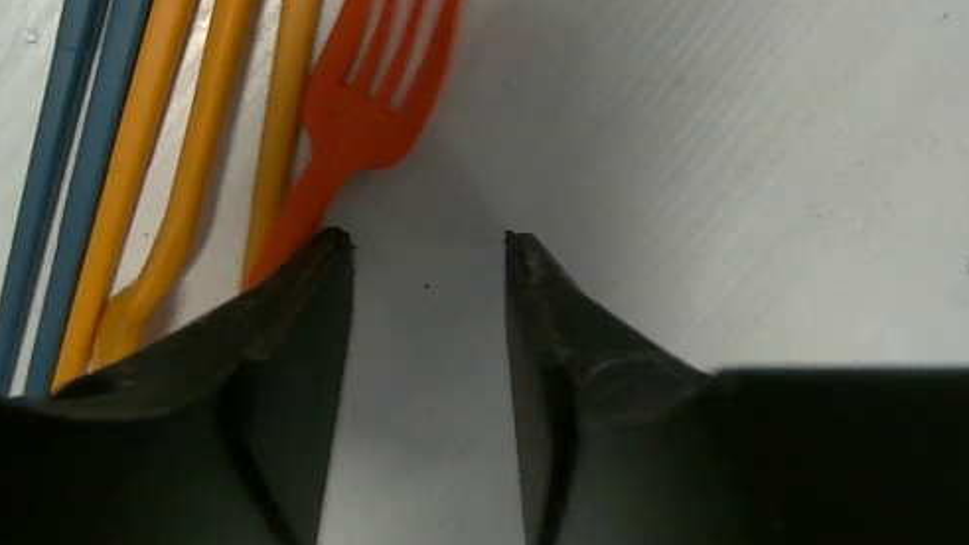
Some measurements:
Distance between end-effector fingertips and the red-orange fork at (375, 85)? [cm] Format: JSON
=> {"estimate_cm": 3.3}
